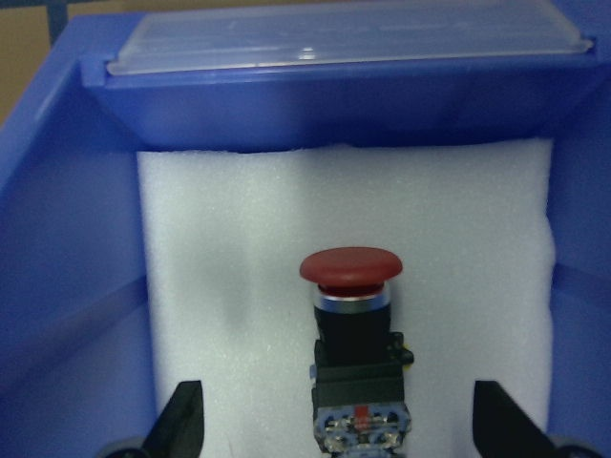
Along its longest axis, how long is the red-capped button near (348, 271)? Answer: around 0.040 meters
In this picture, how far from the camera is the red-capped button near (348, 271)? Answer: around 0.170 meters
